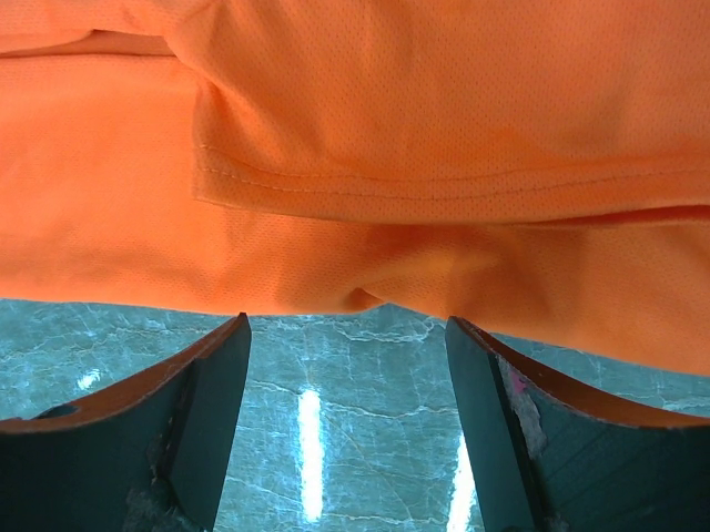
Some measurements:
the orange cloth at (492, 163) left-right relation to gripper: right
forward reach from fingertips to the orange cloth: 1.9 cm
